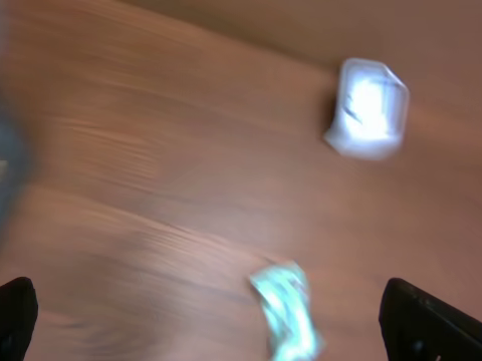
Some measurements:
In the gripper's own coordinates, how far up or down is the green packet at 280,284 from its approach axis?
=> Down 289mm
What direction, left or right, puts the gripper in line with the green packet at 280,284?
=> right
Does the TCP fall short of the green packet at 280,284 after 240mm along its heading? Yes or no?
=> Yes
